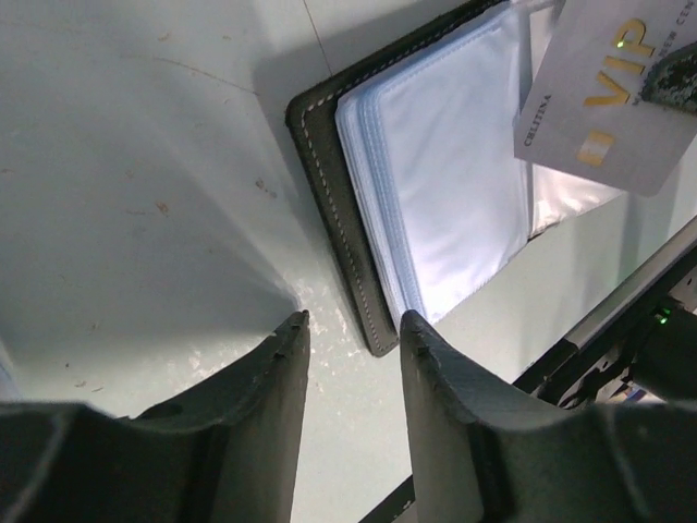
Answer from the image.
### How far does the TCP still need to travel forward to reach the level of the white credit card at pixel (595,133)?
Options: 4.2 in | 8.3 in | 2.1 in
2.1 in

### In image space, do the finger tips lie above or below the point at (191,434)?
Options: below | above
above

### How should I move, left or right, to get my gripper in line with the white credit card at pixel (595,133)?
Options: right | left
right

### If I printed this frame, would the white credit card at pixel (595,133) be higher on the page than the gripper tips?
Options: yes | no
yes

